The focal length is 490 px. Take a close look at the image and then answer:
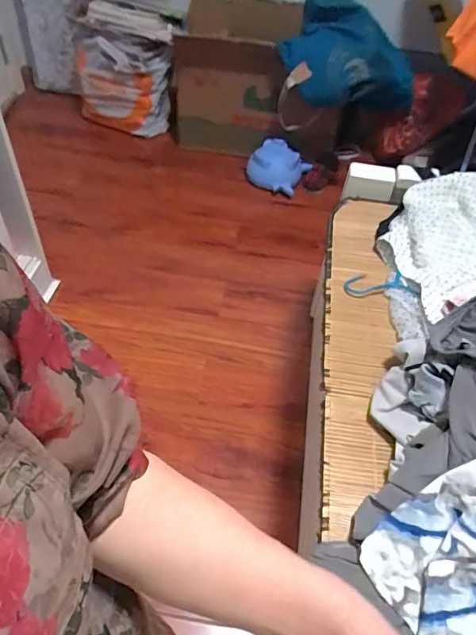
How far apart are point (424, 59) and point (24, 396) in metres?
2.15

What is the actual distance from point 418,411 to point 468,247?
36.8cm

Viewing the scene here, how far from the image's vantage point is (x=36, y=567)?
0.715 ft

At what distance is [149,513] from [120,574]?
0.164 ft

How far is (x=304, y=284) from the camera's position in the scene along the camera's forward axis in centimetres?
150.0

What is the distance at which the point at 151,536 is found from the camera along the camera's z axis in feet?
1.10

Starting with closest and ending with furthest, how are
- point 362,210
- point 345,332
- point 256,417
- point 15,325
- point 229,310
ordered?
1. point 15,325
2. point 345,332
3. point 362,210
4. point 256,417
5. point 229,310

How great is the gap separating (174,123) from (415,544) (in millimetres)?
2014

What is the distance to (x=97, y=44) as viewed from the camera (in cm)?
197.0

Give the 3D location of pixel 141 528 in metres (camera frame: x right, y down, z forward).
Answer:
(-0.067, 0.146, 0.337)

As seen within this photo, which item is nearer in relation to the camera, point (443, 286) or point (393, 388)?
point (393, 388)

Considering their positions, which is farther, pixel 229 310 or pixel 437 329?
pixel 229 310

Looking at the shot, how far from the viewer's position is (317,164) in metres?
1.90

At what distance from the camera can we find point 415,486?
0.63m

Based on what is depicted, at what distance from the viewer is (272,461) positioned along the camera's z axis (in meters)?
1.12

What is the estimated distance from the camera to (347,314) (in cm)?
87.3

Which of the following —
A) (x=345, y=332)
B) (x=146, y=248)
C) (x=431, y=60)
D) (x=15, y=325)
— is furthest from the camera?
(x=431, y=60)

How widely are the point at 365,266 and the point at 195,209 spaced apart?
879mm

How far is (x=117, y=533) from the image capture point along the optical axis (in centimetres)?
33.9

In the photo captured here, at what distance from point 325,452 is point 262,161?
54.49 inches

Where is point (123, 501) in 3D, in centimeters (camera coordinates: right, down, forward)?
(-8.1, 13.0, 34.4)

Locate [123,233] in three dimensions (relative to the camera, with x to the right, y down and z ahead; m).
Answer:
(-0.381, -0.278, 1.617)

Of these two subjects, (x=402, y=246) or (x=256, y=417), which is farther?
(x=256, y=417)
